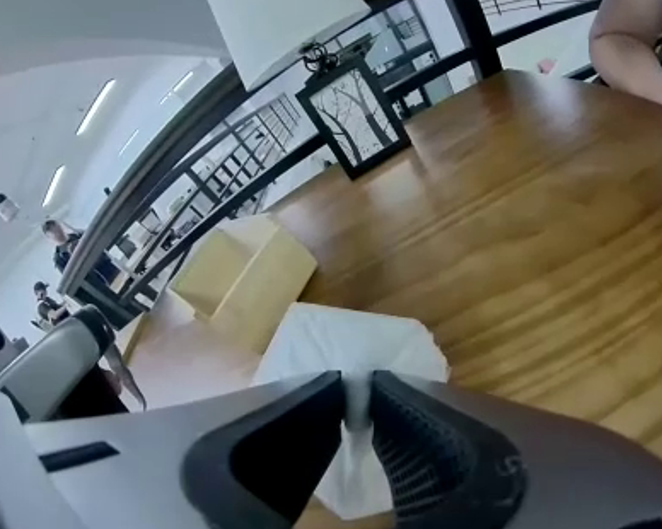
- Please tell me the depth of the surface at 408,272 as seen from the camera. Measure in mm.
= 210
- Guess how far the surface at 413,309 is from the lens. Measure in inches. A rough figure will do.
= 7
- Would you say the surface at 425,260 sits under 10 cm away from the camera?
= No
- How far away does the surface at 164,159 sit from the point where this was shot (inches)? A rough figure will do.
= 21
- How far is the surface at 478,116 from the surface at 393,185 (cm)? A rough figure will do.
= 17
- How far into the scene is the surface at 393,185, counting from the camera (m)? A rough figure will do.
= 0.31
